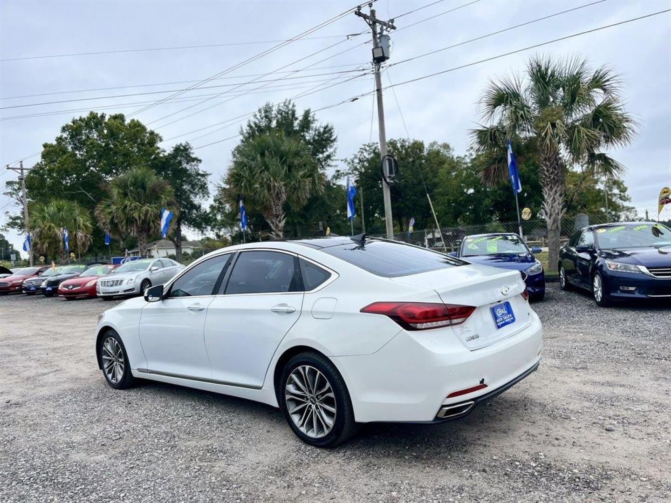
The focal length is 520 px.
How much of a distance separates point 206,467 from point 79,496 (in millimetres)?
792

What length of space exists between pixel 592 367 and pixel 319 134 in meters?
43.6

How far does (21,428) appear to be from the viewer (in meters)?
4.71

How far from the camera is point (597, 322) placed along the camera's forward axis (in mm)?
7871

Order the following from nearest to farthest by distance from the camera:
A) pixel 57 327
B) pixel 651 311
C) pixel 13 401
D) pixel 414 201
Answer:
pixel 13 401
pixel 651 311
pixel 57 327
pixel 414 201

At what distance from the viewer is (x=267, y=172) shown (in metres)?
23.8

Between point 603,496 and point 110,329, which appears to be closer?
point 603,496

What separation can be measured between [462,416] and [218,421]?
2215 millimetres

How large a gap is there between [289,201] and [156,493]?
23.5 meters

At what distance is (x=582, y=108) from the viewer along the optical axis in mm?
15461

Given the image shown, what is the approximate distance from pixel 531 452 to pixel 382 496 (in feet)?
3.70

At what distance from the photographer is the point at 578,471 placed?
320 centimetres

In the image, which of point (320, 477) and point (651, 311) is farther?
point (651, 311)

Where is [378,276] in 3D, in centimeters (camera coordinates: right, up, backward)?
(30, -18, -369)

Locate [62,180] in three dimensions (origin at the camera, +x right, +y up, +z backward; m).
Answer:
(-25.04, 6.51, -47.94)

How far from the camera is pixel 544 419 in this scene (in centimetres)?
407

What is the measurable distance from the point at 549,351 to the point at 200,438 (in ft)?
13.8

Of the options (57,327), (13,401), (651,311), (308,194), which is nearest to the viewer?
(13,401)

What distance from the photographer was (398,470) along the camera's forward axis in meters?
3.39

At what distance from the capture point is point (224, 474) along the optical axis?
11.4ft

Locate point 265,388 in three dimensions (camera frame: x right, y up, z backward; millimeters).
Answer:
(-545, -1067, -4066)

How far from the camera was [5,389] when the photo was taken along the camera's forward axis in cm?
619

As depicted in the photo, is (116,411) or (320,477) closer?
(320,477)
